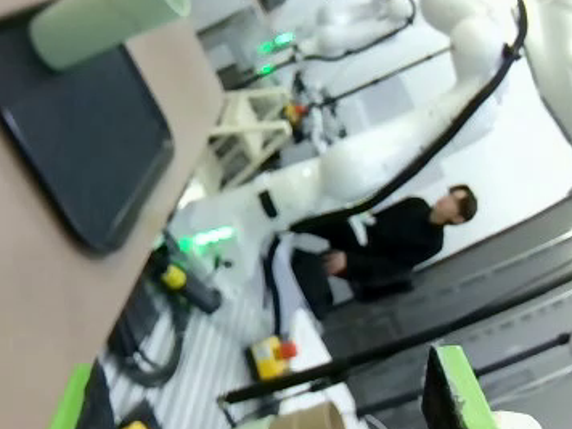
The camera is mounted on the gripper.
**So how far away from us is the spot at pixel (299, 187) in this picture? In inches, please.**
41.8 in

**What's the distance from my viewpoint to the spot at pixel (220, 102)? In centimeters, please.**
120.9 cm

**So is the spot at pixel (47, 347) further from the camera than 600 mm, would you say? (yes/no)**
No

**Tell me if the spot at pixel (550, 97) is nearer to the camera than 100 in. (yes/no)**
No

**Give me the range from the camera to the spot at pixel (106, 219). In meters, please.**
0.602 m

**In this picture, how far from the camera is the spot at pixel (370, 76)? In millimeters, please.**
2454 mm

